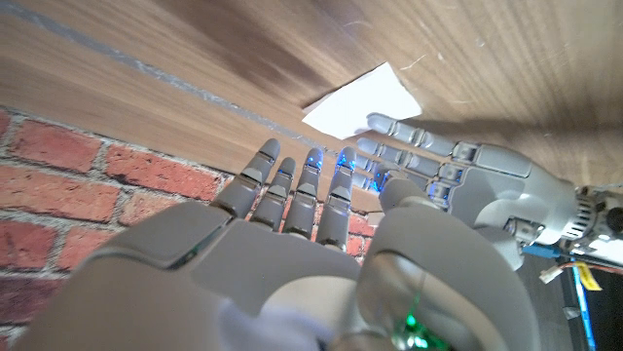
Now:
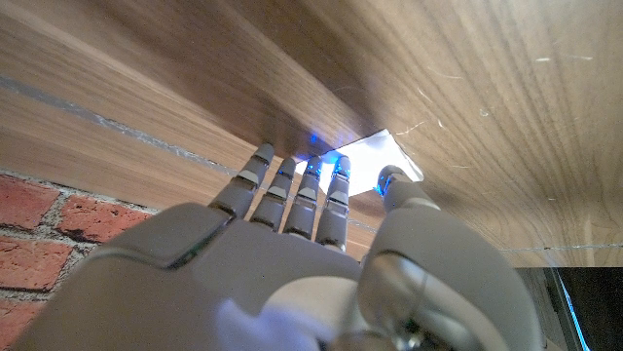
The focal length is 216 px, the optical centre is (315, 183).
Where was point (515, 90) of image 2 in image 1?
[507, 17]
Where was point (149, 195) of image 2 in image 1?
[177, 143]
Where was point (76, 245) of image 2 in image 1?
[122, 187]
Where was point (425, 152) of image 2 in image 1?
[427, 87]
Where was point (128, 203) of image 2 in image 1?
[158, 152]
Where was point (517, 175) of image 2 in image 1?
[513, 108]
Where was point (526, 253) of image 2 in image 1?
hidden
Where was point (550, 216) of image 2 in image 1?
[547, 154]
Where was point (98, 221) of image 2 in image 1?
[136, 168]
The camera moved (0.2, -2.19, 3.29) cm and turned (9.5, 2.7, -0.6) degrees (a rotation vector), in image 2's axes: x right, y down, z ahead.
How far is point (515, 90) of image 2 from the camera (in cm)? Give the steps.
In image 1: (507, 17)
Lens distortion: small, but non-square pixels can throw off triangulation
Estimated depth ~ 12.0 cm
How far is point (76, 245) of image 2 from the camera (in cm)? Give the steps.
In image 1: (122, 187)
Lens distortion: small
Without the rotation = (122, 187) rotated by (-9.5, -2.7, 0.6) degrees = (99, 222)
Disparity in x = 99 - 76 = 23 px
Pixels from centre = 99 - 315 = -216 px
Depth = (focal length * move right - pixels from centre * move ahead) / disparity = (216 * 0.2 - (-216) * 3.29) / 23 = (43.2 - (-710.64)) / 23 = 753.84 / 23 = 32.8 cm
